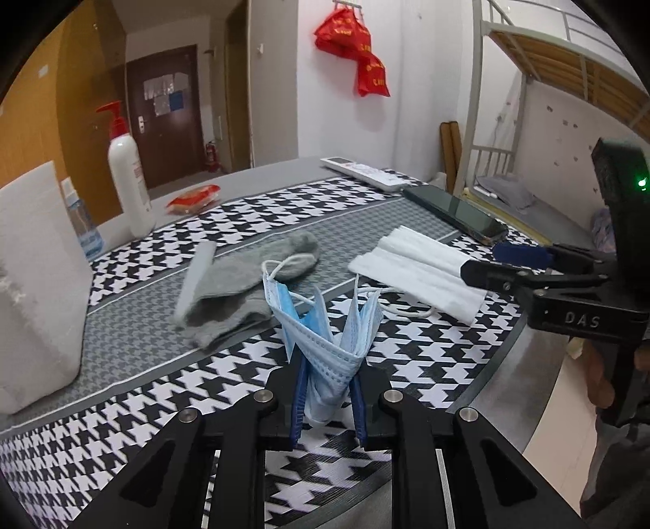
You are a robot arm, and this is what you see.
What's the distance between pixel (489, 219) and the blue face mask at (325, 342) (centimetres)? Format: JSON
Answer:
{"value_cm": 31.9}
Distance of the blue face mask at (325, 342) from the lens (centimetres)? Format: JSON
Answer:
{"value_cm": 9.6}
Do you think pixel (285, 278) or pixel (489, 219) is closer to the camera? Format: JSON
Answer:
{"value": "pixel (285, 278)"}
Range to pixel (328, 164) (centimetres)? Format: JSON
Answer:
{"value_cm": 44.7}
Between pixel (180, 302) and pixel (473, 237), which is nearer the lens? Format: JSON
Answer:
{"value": "pixel (180, 302)"}
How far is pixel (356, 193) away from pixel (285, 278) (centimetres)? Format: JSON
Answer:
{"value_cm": 22.1}
